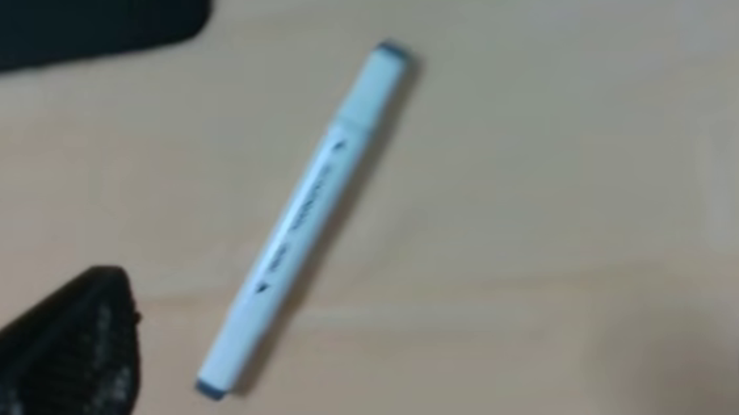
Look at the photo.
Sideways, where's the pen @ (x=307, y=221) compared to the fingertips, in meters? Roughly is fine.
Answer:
0.04 to the left
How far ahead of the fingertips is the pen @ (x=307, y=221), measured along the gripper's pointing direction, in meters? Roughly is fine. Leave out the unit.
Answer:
0.16
